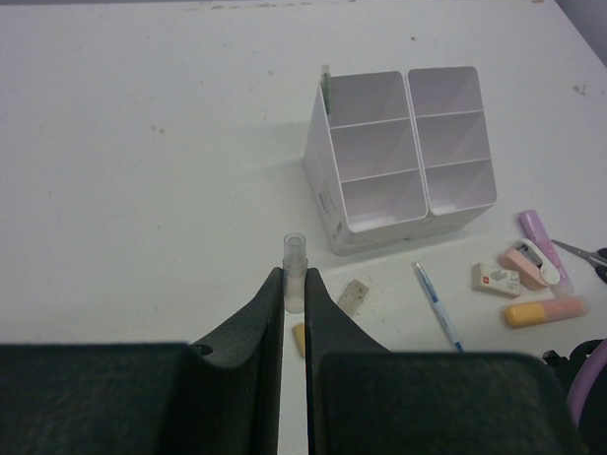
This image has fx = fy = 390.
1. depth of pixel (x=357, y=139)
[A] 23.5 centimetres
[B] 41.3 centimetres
B
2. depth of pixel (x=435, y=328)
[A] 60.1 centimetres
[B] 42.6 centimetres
B
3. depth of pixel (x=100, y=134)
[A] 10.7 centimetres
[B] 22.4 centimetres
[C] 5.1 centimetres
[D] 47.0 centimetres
D
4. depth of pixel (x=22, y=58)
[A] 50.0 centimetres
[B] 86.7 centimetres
A
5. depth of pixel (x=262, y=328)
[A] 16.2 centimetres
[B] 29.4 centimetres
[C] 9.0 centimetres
C
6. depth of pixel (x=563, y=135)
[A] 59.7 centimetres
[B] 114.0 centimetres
A
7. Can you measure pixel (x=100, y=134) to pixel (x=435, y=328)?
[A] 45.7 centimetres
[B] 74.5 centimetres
A
